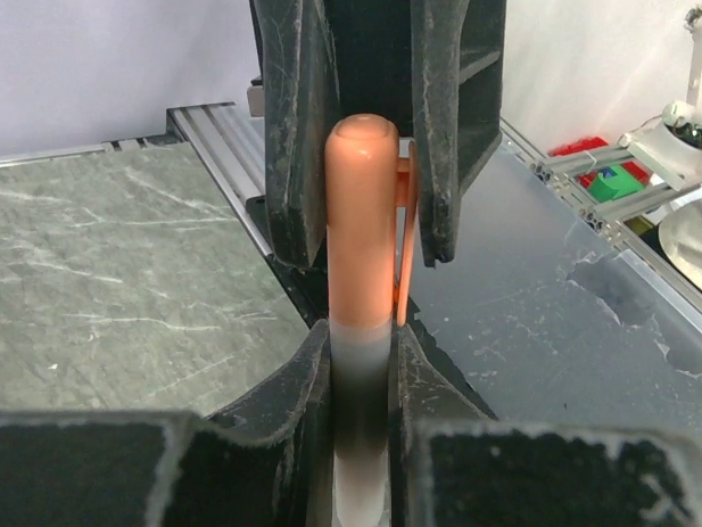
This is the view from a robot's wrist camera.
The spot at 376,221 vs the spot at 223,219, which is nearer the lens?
The spot at 376,221
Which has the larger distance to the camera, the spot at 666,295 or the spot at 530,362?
The spot at 666,295
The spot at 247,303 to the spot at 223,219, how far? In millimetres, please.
119 millimeters
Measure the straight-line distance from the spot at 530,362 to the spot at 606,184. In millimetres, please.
468 millimeters
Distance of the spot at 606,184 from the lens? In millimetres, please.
839 millimeters
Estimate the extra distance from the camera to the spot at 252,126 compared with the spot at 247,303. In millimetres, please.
190 millimeters
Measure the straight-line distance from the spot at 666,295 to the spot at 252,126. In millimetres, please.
642 millimeters
